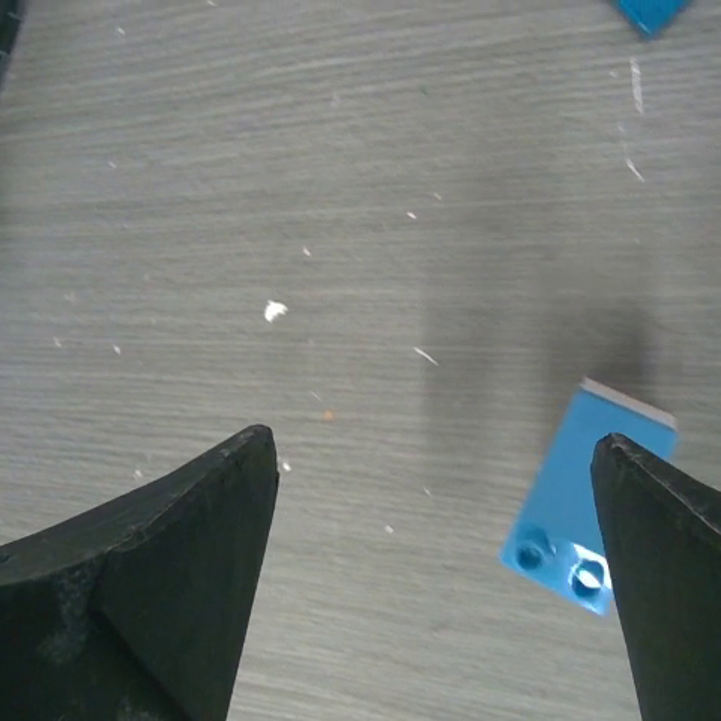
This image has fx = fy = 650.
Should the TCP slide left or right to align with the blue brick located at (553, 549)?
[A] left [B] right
B
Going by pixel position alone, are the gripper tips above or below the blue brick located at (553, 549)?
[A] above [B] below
A
